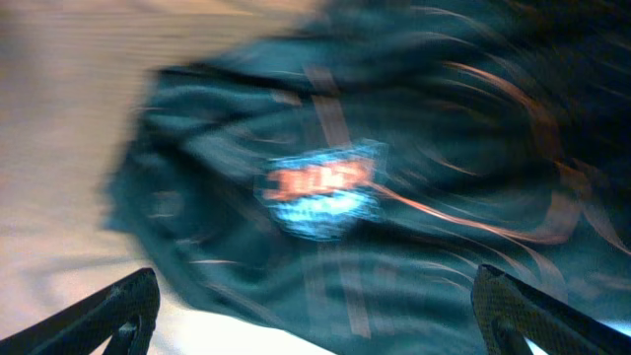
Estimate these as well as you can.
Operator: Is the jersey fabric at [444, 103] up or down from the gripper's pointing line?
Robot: up
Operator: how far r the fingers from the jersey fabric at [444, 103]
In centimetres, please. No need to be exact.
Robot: 14
